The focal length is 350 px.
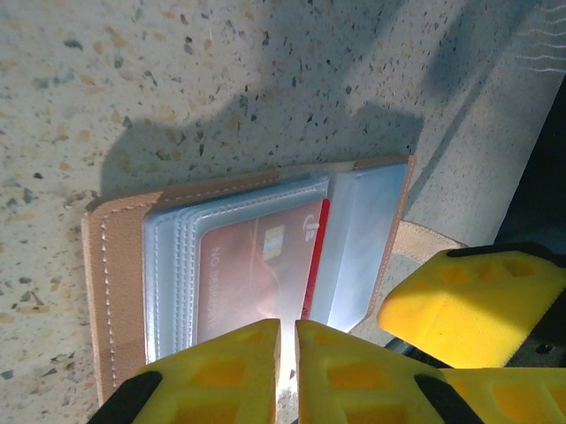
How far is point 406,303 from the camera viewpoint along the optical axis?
0.13m

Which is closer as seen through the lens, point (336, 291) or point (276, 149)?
point (276, 149)

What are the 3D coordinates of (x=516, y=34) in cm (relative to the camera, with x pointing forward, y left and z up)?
(25.7, -17.6, 13.4)

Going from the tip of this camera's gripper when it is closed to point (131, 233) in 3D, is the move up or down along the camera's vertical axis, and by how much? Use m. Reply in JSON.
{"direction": "up", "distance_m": 0.029}

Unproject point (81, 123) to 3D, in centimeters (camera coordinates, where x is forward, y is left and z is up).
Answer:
(6.8, 4.0, 1.8)

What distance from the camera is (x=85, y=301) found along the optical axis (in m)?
0.08

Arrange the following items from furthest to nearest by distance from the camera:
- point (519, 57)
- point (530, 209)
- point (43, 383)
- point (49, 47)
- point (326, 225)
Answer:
point (530, 209) → point (519, 57) → point (326, 225) → point (43, 383) → point (49, 47)

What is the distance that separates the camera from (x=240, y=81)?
9.2 cm

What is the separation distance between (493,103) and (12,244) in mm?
323

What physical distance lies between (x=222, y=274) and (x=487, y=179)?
36.1 cm

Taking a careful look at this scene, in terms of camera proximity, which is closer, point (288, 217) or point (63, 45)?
point (63, 45)

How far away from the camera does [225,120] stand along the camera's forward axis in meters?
0.09

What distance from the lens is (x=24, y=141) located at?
0.06 m

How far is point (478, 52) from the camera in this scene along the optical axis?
214 millimetres

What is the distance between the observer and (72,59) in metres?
0.06

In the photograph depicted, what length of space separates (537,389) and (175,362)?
8.6 cm

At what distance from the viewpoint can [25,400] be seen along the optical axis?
0.263 feet

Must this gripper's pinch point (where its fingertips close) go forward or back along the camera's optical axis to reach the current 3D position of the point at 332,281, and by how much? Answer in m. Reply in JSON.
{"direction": "forward", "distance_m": 0.058}

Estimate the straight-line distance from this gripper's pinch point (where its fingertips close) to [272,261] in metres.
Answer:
0.03

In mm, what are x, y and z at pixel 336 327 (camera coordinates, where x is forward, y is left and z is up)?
(173, -27, -58)

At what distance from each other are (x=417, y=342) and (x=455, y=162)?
0.17 metres

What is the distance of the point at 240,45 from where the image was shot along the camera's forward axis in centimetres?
8.8

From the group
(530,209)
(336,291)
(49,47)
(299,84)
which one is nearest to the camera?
(49,47)

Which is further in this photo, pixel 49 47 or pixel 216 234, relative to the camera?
pixel 216 234

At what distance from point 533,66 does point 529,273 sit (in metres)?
0.31

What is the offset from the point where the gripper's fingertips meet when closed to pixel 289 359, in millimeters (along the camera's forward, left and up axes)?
(66, -2, -35)

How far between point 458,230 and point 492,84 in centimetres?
14.9
